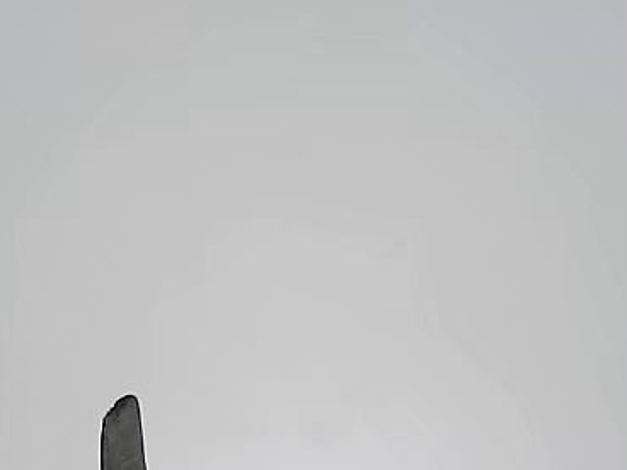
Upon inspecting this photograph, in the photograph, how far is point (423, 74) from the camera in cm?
34.3

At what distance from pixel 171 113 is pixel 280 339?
0.080 m

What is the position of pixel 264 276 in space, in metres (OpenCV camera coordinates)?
(-0.013, 0.011, 0.313)

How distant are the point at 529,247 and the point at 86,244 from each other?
0.396 ft

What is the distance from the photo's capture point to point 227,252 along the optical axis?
31.7cm

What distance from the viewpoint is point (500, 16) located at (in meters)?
0.353

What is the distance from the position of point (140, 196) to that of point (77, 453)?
7.6 cm

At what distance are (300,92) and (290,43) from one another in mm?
19

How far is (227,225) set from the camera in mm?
321

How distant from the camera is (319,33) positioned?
0.352m

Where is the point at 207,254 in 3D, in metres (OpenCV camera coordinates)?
(-0.029, 0.005, 0.317)

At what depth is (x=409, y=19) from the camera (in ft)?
1.160

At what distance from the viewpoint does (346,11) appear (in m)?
0.356

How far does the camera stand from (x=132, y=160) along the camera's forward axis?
0.333 meters

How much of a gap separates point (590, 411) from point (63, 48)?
0.192 meters

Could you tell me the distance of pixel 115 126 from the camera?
0.339 m

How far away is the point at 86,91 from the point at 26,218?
46mm

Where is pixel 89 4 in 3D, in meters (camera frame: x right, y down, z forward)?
(-0.071, -0.075, 0.363)
